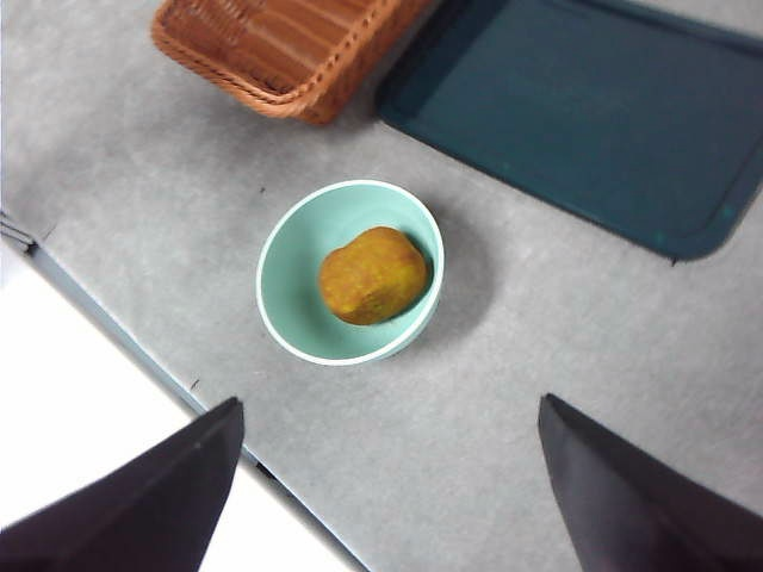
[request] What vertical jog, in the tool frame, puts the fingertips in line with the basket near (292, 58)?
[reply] up by 8.5 cm
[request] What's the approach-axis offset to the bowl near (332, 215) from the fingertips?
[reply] 25.0 cm
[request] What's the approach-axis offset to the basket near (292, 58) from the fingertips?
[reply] 39.7 cm
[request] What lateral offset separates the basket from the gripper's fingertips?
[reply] left by 8.4 cm
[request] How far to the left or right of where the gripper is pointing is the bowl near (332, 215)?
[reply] left by 4.0 cm
